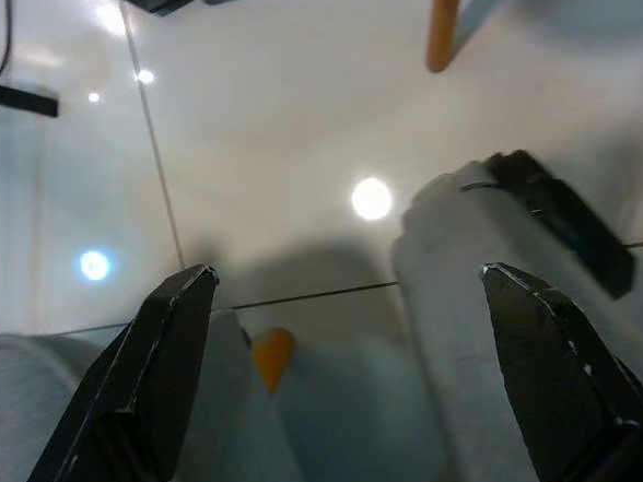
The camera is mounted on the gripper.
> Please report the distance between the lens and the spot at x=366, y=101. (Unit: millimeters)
527 millimeters.
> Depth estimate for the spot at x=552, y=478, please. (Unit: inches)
3.2 inches.
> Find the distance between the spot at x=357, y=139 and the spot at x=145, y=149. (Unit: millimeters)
312 millimeters.
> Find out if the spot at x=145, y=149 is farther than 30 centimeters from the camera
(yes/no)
Yes.
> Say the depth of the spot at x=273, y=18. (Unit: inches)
21.6 inches.
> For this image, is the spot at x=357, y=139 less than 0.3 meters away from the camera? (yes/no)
No.
